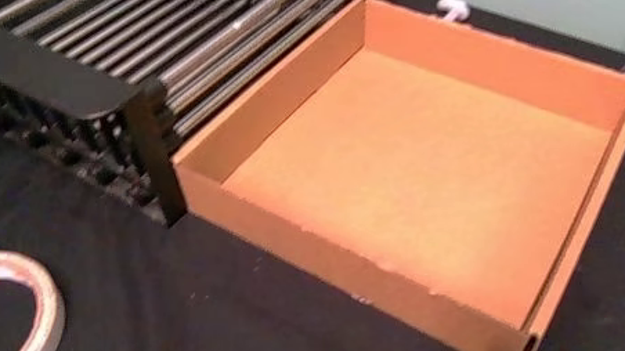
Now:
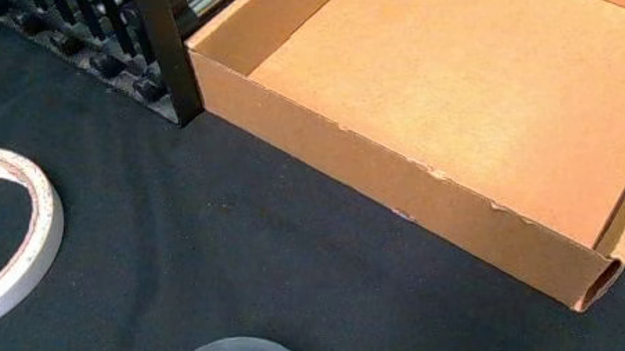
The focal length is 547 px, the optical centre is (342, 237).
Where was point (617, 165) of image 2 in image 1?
[543, 248]
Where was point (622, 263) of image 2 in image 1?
[539, 337]
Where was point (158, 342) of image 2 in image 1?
out of view
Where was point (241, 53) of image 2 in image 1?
[218, 162]
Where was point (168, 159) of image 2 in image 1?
[156, 257]
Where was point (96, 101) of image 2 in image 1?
[92, 206]
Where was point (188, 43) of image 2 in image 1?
[174, 159]
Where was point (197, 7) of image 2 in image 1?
[180, 128]
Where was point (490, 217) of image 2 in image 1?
[431, 301]
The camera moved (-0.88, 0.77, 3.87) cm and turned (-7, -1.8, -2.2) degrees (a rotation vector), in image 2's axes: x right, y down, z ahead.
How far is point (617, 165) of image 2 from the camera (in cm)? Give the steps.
Same point in image 1: (543, 248)
Lens distortion: small
With the camera's turn undone = (543, 248) rotated by (7, 1.8, 2.2) degrees = (564, 189)
Shift in x = 564 − 617 = -53 px
Pixels from centre = 564 − 342 = 222 px
Depth = (focal length × move right − pixels from centre × move ahead) ÷ shift = (547 × (-0.88) − 222 × 3.87) ÷ (-53) = (-481.36 − 859.14) ÷ (-53) = -1340.5 ÷ (-53) = 25.3 cm
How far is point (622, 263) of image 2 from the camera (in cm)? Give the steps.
Same point in image 1: (539, 337)
Lens distortion: small
With the camera's turn undone = (539, 337) rotated by (7, 1.8, 2.2) degrees = (553, 278)
Shift in x = 553 − 622 = -69 px
Pixels from centre = 553 − 342 = 211 px
Depth = (focal length × move right − pixels from centre × move ahead) ÷ shift = (547 × (-0.88) − 211 × 3.87) ÷ (-69) = (-481.36 − 816.57) ÷ (-69) = -1297.93 ÷ (-69) = 18.8 cm
